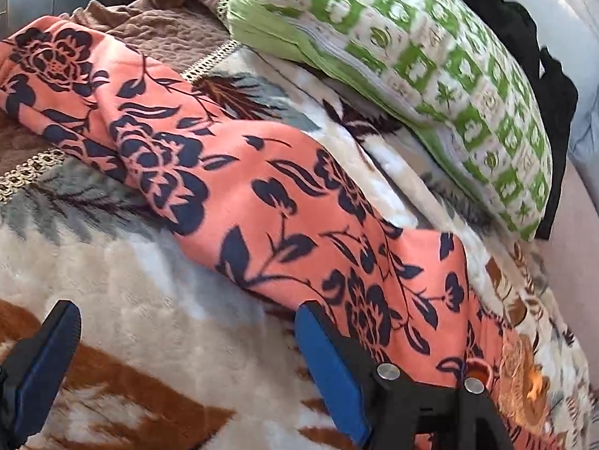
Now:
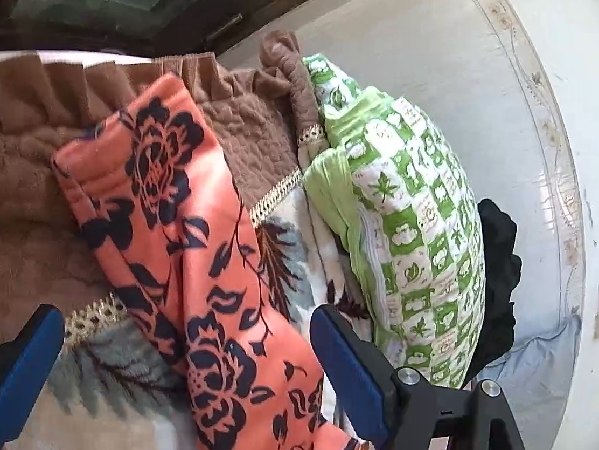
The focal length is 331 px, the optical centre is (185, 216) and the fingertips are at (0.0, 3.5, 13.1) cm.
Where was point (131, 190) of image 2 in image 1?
[21, 69]
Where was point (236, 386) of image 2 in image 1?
[178, 159]
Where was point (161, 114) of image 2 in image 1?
[44, 36]
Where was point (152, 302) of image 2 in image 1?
[74, 132]
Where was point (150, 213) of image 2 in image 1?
[57, 86]
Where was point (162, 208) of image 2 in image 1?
[76, 86]
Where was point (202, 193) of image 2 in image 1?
[102, 60]
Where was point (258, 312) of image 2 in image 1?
[207, 119]
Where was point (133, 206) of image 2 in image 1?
[28, 77]
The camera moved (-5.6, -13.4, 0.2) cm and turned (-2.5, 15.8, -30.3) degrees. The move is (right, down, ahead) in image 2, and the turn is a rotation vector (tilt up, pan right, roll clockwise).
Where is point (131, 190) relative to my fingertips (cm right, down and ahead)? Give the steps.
In image 1: (21, 69)
Lens distortion: too large to triangulate
Estimated depth ≈ 13.7 cm
Right of the camera = (x − centre x) × depth / focal length = (131 − 185) × 13.7 / 331 = -2.2 cm
Down from the camera = (y − centre y) × depth / focal length = (190 − 216) × 13.7 / 331 = -1.1 cm
From the fingertips = (right, down, depth) − fingertips = (-2.2, -1.1, 13.7) − (0.0, 3.5, 13.1) = (-2.2, -4.6, 0.6) cm
Is that point where the fingertips would close? no
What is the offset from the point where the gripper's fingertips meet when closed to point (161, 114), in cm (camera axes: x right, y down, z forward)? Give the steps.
In image 1: (44, 36)
Lens distortion: too large to triangulate
Estimated depth ≈ 16.8 cm
Right of the camera ≈ -1.3 cm
Down from the camera ≈ -5.4 cm
From the fingertips = (right, down, depth) − fingertips = (-1.3, -5.4, 16.8) − (0.0, 3.5, 13.1) = (-1.3, -8.9, 3.7) cm
Is that point where the fingertips would close? no
